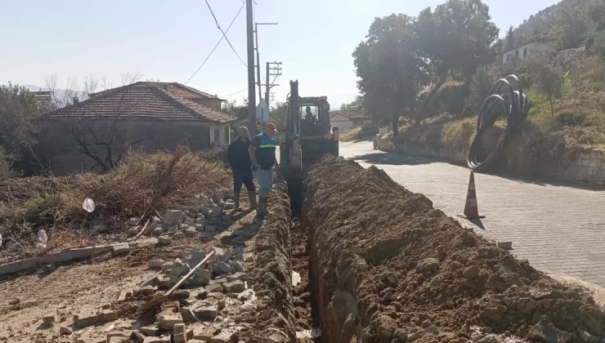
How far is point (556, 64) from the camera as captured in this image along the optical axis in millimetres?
24234

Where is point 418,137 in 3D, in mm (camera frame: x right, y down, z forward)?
(7064, -2072, 28672)

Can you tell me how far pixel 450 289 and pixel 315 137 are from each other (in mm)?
13600

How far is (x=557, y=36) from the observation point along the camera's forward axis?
121 ft

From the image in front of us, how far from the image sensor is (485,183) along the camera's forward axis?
13.7 meters

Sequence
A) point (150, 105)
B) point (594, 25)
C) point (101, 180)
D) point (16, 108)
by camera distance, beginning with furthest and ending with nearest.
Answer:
point (594, 25), point (150, 105), point (16, 108), point (101, 180)

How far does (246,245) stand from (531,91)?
63.7 feet

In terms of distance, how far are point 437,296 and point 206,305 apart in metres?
2.25

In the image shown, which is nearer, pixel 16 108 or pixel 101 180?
pixel 101 180

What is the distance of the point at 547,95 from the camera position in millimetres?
18141

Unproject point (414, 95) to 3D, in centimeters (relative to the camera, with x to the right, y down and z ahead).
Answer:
(822, -559, 3434)

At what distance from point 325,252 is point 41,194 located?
19.9 feet

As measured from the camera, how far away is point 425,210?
6133 millimetres

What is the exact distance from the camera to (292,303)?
5.94 metres

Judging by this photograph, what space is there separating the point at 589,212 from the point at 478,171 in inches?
319

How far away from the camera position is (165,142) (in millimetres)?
20094

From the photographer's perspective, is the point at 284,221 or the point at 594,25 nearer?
the point at 284,221

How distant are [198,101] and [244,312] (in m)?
30.3

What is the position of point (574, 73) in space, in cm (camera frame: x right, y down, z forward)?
(1335, -480, 2306)

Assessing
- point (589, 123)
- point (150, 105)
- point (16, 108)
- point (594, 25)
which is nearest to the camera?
point (589, 123)

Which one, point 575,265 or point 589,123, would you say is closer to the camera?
point 575,265

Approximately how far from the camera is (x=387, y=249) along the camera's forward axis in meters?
5.36

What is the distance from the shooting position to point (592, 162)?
12.5 m
